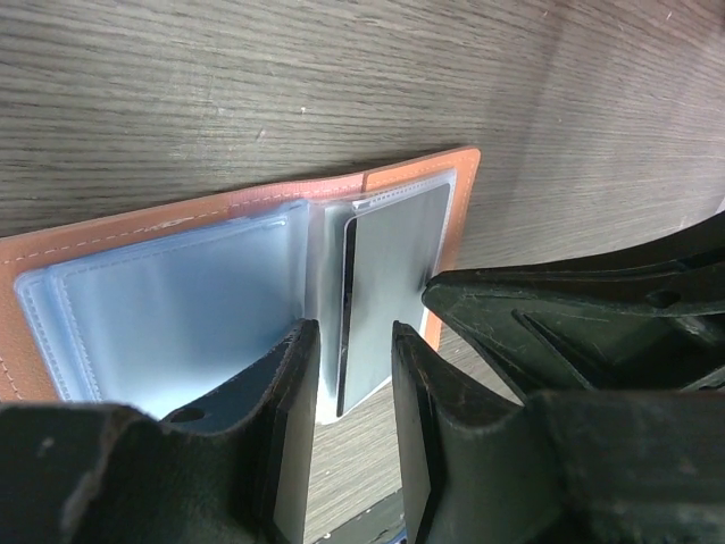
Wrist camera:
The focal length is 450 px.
what is distance between the surface at (x=661, y=311) and the surface at (x=242, y=518)
Reply in plain English.

That's roughly 5.0 inches.

Report the depth value at the surface at (x=488, y=51). Reply in plain English.

About 6.1 inches from the camera.

Let me know the depth of the surface at (x=564, y=333). Reply in plain English.

Around 6.2 inches.

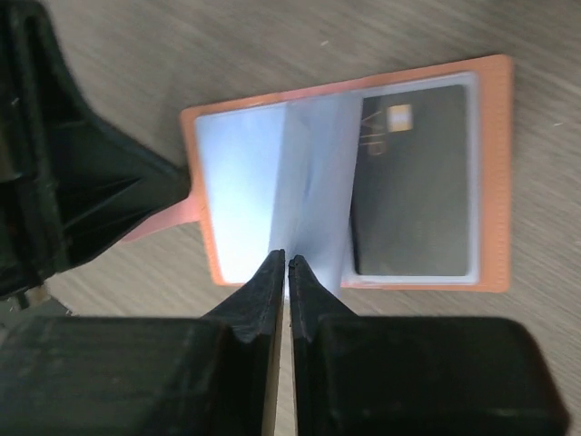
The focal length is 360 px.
what is distance between the surface at (x=278, y=258) and the surface at (x=257, y=101)
Reply in plain English.

That's roughly 3.6 inches.

Report the depth value at the surface at (x=257, y=101). Reply in plain English.

About 7.2 inches from the camera.

Let me know the depth of the surface at (x=379, y=275). Reply in plain English.

Around 7.2 inches.

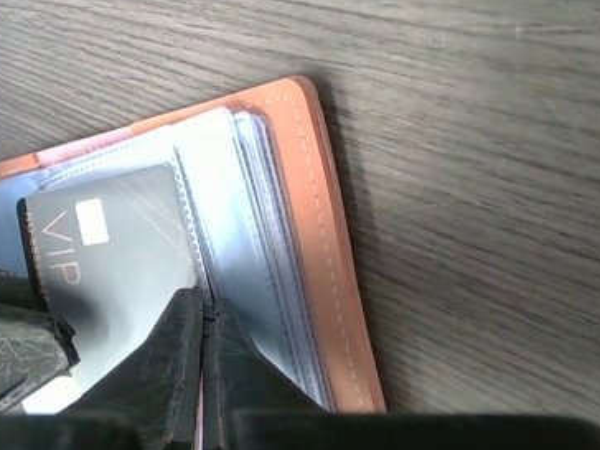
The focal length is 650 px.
what is distance between the surface at (x=83, y=109) and the surface at (x=112, y=292)
Reply in plain English.

That's roughly 2.1 inches.

Report the depth value at the surface at (x=515, y=180). Reply in plain English.

About 4.3 inches from the camera.

Let me know the depth of the surface at (x=592, y=297). Reply in plain English.

Around 4.2 inches.

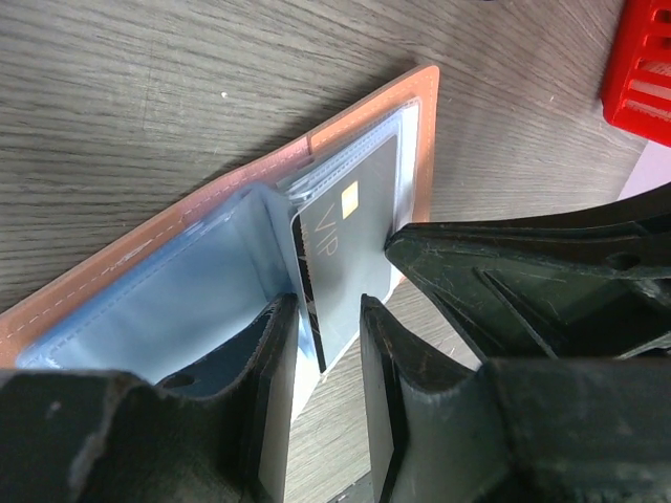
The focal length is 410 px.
what is distance between the surface at (x=280, y=318) and the surface at (x=210, y=170)
Reply in plain English.

That's roughly 1.8 inches.

Report the depth value at the surface at (x=115, y=195). Reply in plain English.

About 3.8 inches from the camera.

Let me know the depth of the surface at (x=541, y=278). Reply in plain English.

Around 5.5 inches.

